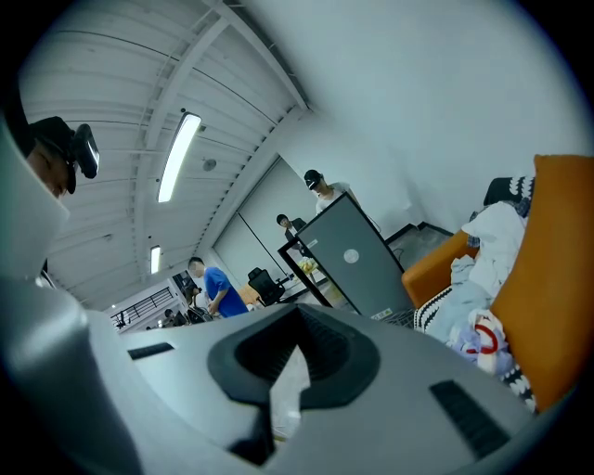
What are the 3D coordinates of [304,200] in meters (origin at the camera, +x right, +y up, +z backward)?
(0.109, 0.658, -2.522)

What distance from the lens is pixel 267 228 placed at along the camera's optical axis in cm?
292.4

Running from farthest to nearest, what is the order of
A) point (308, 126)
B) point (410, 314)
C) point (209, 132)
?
point (308, 126) → point (209, 132) → point (410, 314)

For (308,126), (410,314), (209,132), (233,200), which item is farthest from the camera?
(233,200)

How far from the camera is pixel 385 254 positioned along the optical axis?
63.5 centimetres

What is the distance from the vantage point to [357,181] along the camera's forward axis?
199.1 cm

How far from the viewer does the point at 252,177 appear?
2.618 meters

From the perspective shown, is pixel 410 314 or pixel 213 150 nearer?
pixel 410 314

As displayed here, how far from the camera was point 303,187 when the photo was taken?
2.485 metres

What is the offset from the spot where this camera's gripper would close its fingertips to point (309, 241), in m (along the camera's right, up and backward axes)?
(0.066, 0.023, -0.668)

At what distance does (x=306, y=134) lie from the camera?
6.953ft

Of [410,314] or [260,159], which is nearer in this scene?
[410,314]

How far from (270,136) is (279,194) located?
45.53 inches

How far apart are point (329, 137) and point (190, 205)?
2868 millimetres

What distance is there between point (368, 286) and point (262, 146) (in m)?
2.900

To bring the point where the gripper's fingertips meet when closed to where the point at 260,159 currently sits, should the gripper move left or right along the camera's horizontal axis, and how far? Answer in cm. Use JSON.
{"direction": "left", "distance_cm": 75.7}

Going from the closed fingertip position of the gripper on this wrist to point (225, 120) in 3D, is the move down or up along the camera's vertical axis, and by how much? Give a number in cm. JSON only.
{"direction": "up", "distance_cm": 170.6}

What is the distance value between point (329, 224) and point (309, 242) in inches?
6.14

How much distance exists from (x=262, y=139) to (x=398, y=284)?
9.715ft

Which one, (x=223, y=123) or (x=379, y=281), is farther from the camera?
(x=223, y=123)

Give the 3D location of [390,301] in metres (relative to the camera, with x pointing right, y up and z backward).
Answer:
(0.515, -0.366, -0.661)

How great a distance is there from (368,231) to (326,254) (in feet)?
0.827

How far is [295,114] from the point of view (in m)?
2.067

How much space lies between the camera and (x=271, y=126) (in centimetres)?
215.3

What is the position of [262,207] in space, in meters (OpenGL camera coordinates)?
(-0.789, 0.623, -2.890)

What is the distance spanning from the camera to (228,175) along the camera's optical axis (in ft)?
8.246

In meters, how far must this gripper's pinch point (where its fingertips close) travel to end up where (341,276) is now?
0.702
